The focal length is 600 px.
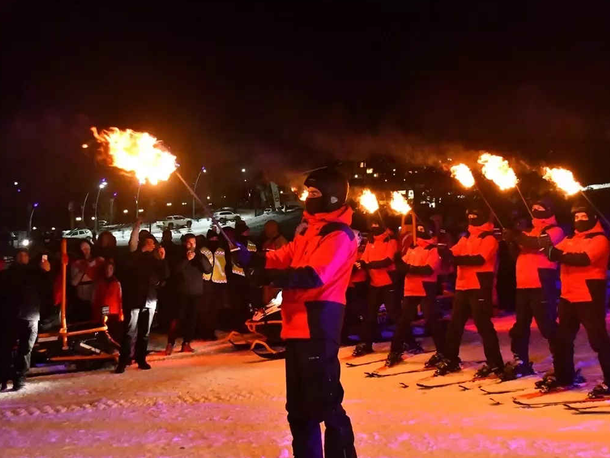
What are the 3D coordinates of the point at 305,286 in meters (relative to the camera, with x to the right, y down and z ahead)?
(0.01, 0.38, 3.95)

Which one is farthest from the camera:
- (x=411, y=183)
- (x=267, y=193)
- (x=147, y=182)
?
(x=267, y=193)

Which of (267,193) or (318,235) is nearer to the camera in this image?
(318,235)

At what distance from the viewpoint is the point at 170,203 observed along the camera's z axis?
44.1m

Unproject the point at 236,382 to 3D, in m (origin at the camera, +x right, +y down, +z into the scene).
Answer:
(-0.94, 2.10, 8.20)

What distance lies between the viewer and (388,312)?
10774mm

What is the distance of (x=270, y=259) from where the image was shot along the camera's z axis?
4.50 m

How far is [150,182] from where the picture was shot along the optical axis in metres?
5.94

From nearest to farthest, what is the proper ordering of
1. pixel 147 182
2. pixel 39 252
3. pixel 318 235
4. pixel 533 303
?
pixel 318 235
pixel 147 182
pixel 533 303
pixel 39 252

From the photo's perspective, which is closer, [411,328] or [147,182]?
[147,182]

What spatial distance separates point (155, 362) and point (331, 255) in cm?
720

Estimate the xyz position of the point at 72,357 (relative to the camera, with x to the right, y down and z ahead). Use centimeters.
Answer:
(-374, 207, 970)

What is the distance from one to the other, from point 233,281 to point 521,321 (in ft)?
21.7

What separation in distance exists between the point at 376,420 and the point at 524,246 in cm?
303

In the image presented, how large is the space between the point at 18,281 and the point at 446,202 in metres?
17.5

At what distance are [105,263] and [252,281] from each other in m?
7.07

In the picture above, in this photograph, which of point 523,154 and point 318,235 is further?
point 523,154

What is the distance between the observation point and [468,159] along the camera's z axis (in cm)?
1452

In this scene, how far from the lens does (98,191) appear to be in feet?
130

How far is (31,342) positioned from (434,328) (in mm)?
5952

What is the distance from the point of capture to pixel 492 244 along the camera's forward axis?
26.7 ft

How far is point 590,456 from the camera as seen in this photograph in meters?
4.68

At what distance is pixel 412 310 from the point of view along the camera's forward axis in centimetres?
912
